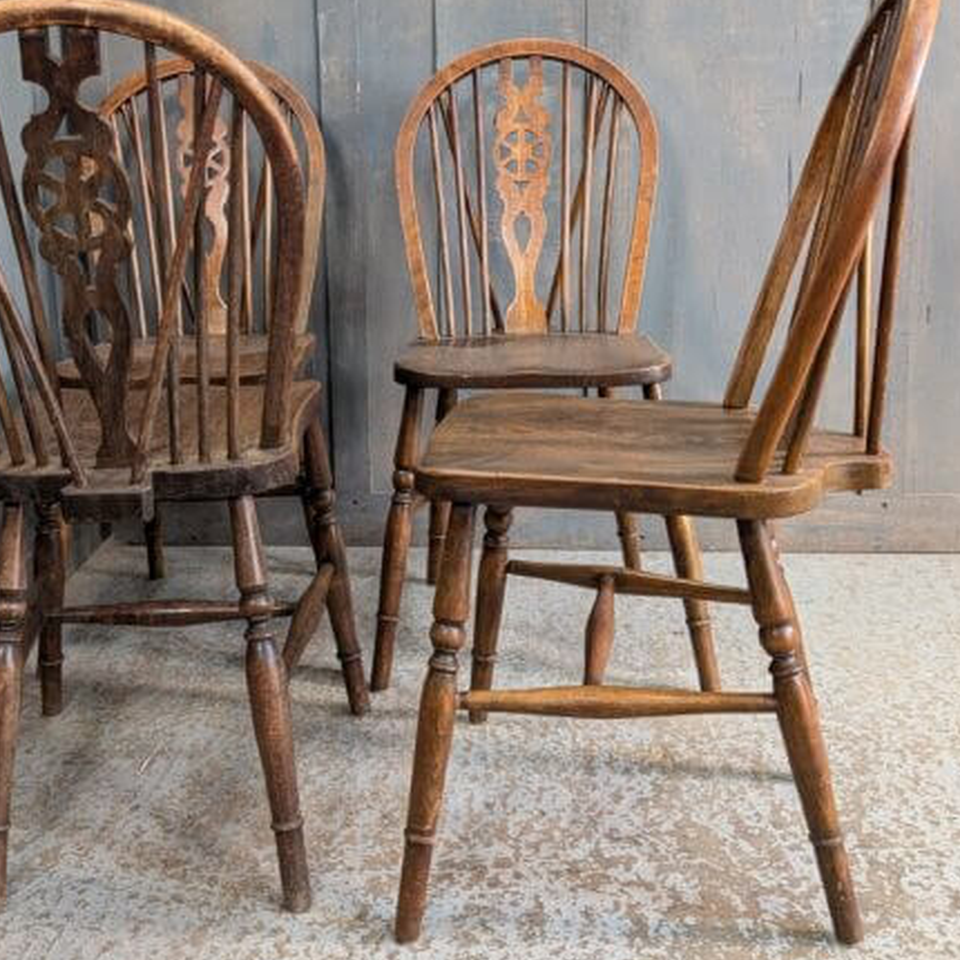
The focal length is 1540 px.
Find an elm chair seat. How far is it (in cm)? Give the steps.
Location: (630, 456)
Edge pixels: (429, 447), (889, 474)
Apparent size = √((889 − 429)² + (474 − 447)²) = 461 px
Actual size ≈ 41.3 cm
Depth = focal length × actual size ÷ apparent size = 1540 × 41.3 ÷ 461 = 138.0 cm
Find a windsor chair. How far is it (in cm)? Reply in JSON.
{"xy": [704, 454], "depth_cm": 140.0}
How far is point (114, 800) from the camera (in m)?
1.597
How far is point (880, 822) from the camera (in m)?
1.514
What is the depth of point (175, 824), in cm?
154.8
